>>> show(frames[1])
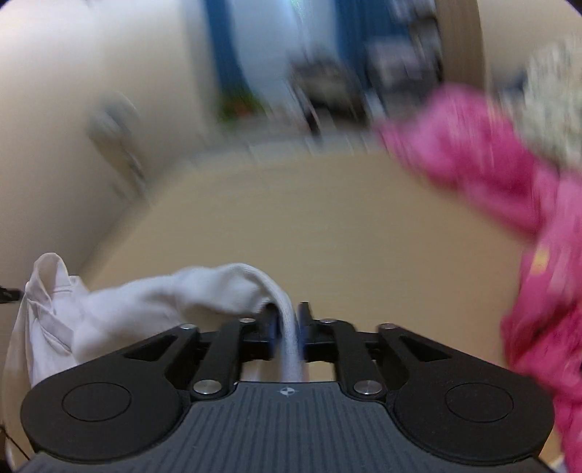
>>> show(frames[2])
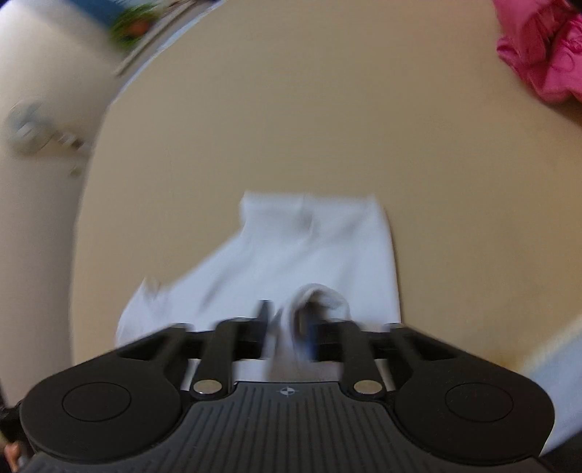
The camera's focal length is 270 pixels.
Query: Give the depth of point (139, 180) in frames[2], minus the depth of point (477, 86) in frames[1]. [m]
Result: -0.898 m
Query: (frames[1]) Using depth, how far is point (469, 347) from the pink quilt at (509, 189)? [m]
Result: 0.687 m
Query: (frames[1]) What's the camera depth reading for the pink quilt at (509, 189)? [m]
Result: 0.729 m
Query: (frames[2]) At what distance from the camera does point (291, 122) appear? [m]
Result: 0.342 m
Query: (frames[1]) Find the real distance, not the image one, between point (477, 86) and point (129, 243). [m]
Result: 2.368 m
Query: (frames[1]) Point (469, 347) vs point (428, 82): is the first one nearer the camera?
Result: yep
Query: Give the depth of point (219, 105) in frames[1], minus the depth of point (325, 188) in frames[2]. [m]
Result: 1.889 m
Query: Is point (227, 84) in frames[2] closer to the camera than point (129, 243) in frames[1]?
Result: yep
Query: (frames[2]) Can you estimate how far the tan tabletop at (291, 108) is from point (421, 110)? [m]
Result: 0.181 m
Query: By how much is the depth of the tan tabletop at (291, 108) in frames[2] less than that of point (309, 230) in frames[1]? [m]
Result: 0.413 m
